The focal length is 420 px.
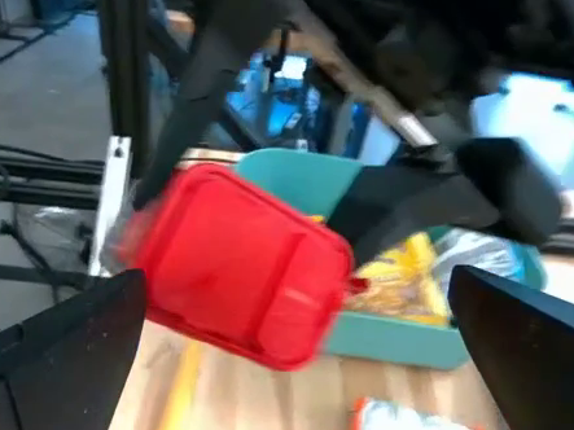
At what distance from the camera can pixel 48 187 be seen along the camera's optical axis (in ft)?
1.677

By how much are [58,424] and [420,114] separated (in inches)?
5.70

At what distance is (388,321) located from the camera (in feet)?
1.205

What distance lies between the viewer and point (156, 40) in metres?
0.415

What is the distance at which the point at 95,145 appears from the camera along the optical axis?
7.359 feet

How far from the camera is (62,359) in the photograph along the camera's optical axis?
68 mm

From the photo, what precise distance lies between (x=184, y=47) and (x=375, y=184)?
0.332 metres

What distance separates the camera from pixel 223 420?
329 millimetres

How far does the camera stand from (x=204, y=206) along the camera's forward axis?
0.117m

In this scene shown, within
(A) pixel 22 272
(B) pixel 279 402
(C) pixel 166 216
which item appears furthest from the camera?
(A) pixel 22 272

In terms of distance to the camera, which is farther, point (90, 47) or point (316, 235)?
point (90, 47)

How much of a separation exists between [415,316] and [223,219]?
308 millimetres

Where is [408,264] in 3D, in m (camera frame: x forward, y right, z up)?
(0.429, 0.122, -0.050)

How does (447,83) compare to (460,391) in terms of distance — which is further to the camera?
(460,391)

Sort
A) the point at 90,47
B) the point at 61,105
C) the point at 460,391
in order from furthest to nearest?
the point at 90,47
the point at 61,105
the point at 460,391

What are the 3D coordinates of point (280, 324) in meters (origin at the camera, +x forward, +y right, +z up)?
(0.129, -0.002, -0.033)

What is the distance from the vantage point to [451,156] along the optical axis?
6.32 inches

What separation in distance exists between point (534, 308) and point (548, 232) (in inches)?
3.68

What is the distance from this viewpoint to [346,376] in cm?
37.9

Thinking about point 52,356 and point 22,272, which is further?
point 22,272

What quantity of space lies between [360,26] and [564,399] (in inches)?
4.47

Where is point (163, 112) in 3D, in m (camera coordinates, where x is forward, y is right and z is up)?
(0.473, -0.140, 0.117)
